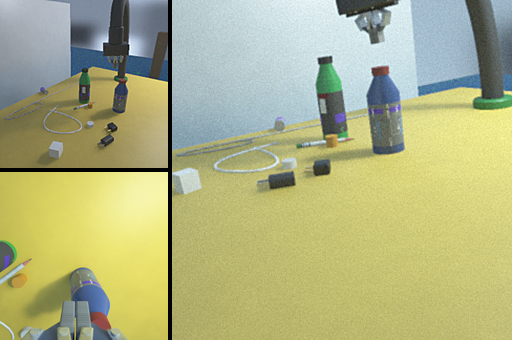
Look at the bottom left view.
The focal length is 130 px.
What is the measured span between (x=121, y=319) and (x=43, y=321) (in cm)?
18.8

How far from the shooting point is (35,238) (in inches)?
10.13

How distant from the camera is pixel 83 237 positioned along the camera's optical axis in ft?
0.887

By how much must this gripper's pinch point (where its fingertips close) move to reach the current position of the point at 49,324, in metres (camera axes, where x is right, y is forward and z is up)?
(-0.075, 0.205, -0.118)

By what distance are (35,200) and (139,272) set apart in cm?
26.7

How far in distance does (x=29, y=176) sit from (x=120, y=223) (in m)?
0.193

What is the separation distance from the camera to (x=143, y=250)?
0.295m

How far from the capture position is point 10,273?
25.8 cm

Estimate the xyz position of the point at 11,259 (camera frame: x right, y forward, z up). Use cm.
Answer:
(-13.2, 23.4, -0.6)

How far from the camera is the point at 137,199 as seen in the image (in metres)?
0.268

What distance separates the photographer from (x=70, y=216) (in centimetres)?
25.7

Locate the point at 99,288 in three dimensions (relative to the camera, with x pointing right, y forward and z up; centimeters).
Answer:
(2.2, 19.6, -4.8)

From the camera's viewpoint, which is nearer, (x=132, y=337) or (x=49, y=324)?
(x=49, y=324)

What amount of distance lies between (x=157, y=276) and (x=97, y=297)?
0.205 m

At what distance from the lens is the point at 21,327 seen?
0.976ft

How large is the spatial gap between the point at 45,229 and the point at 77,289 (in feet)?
0.443

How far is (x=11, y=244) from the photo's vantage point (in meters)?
0.252

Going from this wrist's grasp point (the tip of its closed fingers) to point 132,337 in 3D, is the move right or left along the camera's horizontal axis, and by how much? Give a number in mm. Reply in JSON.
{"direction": "right", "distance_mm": 131}

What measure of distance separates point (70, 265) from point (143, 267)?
0.543 feet

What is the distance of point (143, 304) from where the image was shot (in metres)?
0.328

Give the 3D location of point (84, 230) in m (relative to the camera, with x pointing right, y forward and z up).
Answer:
(0.002, 0.267, 0.052)
